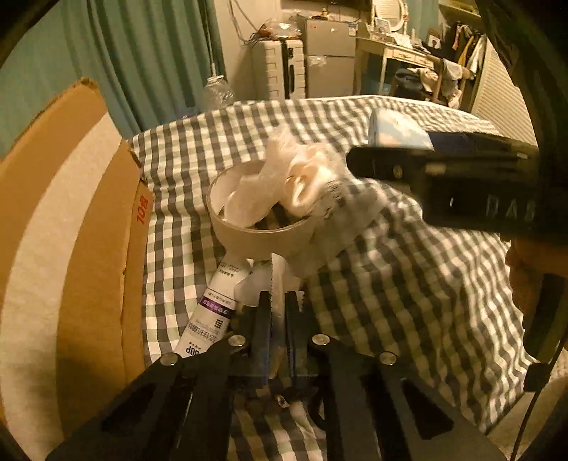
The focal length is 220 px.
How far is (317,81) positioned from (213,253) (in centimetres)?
152.2

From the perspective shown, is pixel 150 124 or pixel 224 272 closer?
pixel 224 272

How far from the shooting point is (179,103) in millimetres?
1383

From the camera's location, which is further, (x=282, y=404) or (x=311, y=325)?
(x=282, y=404)

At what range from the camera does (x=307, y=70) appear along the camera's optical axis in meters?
1.096

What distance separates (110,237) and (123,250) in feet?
0.055

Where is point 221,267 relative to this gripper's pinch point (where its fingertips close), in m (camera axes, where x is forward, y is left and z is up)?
(0.017, 0.037, 0.017)

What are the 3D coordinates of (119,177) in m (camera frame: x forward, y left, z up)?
(0.126, 0.116, 0.048)

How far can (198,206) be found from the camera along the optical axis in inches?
7.51

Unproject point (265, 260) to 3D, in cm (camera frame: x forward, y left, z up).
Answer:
(13.6, 0.7, -1.2)

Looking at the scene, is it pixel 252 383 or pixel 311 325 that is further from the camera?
pixel 311 325

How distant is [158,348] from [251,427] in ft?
0.285

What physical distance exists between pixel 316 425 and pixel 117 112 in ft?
6.329

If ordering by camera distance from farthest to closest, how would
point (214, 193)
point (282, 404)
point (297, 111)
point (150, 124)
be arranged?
point (150, 124) → point (297, 111) → point (214, 193) → point (282, 404)

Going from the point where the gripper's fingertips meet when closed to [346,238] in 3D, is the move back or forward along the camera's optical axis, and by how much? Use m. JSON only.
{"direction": "forward", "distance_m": 0.033}

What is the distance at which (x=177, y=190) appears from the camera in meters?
0.201

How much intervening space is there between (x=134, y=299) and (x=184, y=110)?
6.102ft

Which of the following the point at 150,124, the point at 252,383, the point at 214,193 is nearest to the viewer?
the point at 252,383

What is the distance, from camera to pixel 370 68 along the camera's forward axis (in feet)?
4.045

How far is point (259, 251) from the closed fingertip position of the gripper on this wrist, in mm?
30

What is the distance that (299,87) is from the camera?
119.0cm

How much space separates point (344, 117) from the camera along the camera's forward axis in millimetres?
246

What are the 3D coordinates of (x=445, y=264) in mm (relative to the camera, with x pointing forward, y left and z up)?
(144, -145, -19)

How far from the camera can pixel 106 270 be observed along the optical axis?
102 millimetres

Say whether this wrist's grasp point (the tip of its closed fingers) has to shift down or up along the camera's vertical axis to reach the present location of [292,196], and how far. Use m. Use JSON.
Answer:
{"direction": "up", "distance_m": 0.060}

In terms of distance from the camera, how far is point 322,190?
0.389 feet

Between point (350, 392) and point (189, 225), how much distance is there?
177 millimetres
